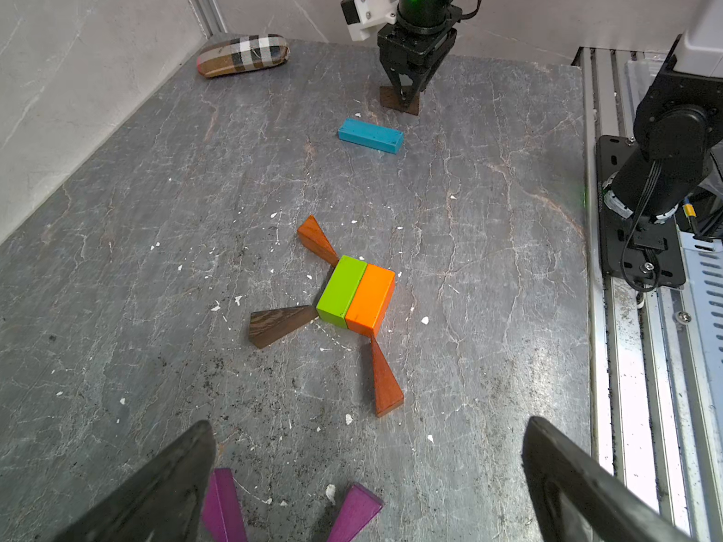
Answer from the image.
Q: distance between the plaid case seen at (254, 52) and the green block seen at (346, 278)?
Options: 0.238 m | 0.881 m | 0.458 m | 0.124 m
0.458 m
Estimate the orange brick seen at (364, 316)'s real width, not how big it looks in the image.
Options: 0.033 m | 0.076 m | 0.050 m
0.033 m
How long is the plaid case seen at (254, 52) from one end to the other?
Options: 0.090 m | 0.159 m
0.159 m
